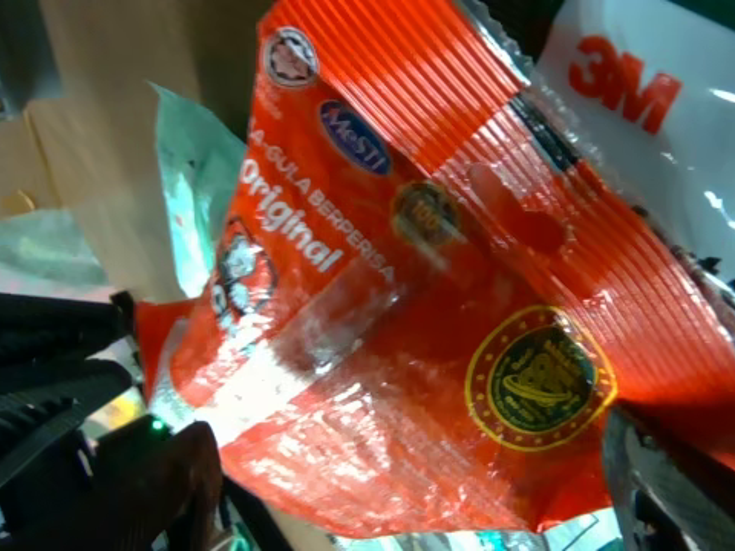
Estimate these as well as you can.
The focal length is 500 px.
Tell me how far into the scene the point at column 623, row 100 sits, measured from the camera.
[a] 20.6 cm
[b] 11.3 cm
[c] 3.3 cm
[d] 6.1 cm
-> d
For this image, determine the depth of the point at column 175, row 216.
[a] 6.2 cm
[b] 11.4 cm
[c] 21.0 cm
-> c
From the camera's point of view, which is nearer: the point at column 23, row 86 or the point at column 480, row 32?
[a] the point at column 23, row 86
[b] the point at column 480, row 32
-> b
